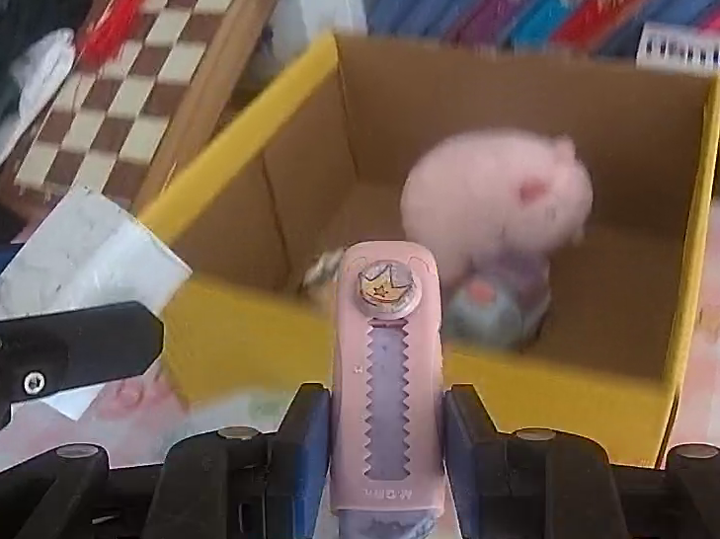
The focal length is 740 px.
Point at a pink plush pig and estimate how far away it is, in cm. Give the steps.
Pixel: (485, 195)
Edges: (471, 131), (513, 251)
Size in pixels = sqrt((513 - 471)^2 + (251 - 131)^2) = 127 px
True size: about 6.9 cm
Depth = focal length * true size / size in pixels = 740 * 6.9 / 127 = 40.2 cm
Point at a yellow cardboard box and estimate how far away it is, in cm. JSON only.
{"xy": [304, 178], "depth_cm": 44.7}
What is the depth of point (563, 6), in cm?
50.8
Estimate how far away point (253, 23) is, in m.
0.531
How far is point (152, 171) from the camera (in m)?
0.462
